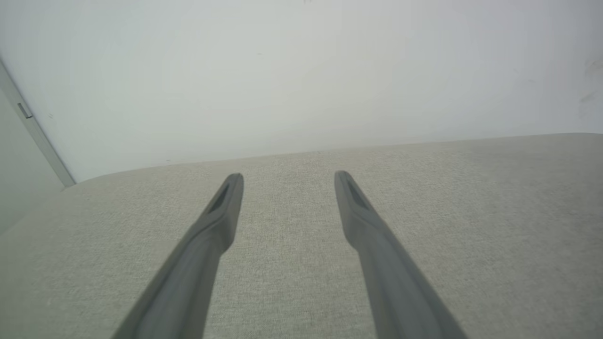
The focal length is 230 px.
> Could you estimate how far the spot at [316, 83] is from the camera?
20.4 inches.
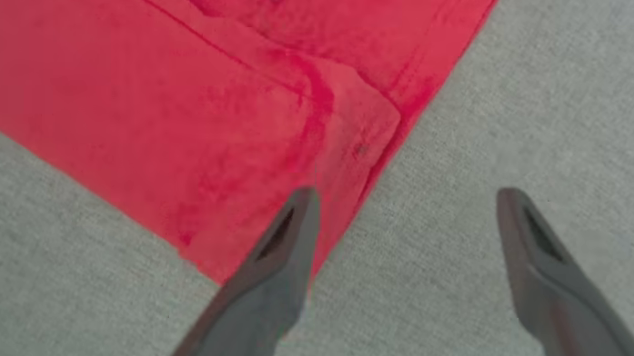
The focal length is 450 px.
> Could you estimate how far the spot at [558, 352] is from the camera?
2.7 inches.
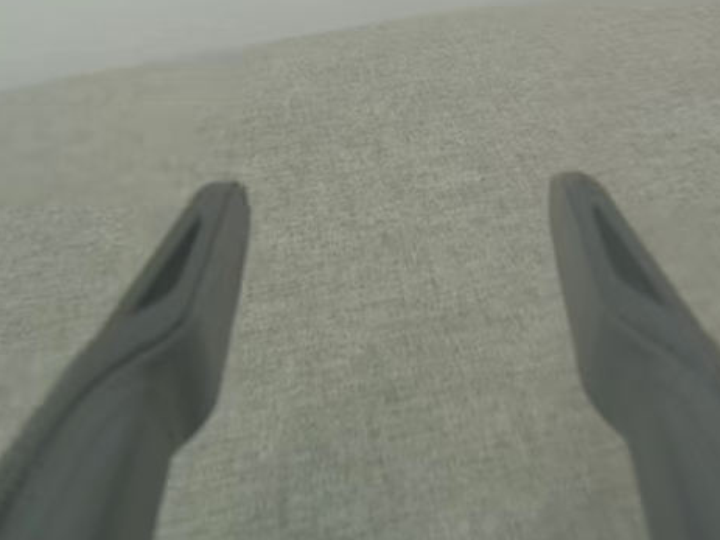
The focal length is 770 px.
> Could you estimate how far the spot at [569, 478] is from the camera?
5.6 inches.
